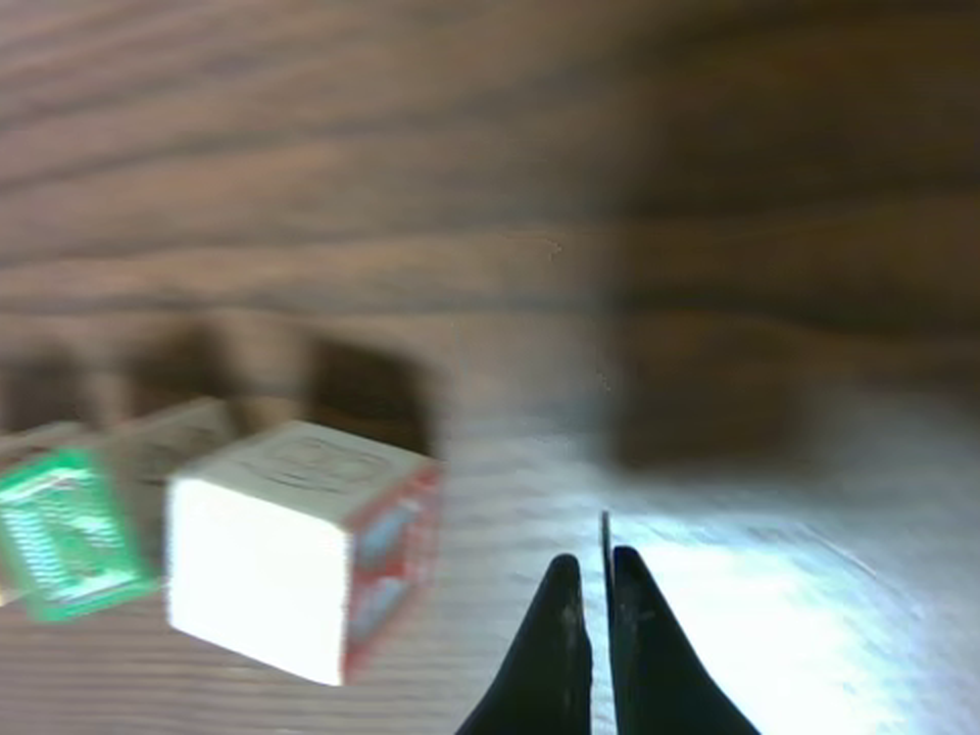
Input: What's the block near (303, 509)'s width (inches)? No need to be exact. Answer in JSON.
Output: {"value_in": 2}
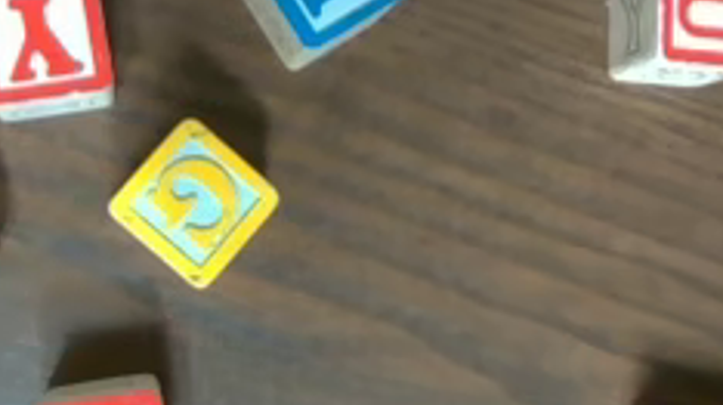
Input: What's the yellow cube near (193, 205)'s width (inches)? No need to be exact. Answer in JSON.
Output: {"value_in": 1}
